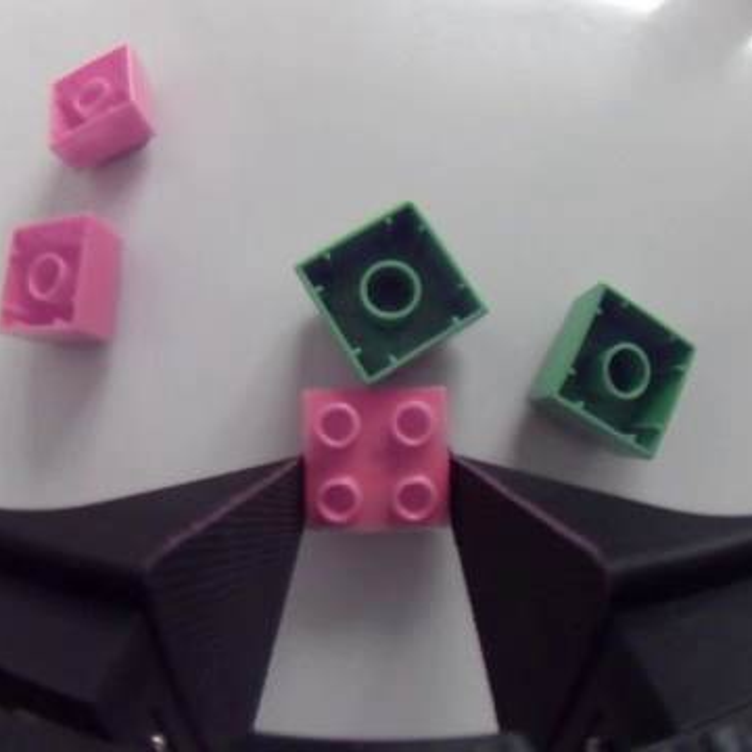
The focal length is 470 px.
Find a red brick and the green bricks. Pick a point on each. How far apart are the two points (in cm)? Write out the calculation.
Red brick: pixel (379, 456), depth ≈ 9.9 cm
Green bricks: pixel (391, 295), depth ≈ 11.2 cm
Gap across the image ≈ 3.6 cm
Depth gap = 11.2 − 9.9 = 1.3 cm
Straight-line distance = √(gap across the image² + depth gap²) = √(3.6² + 1.3²) = 3.8 cm
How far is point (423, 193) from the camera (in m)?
0.130
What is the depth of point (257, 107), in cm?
13.6
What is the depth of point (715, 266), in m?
0.127
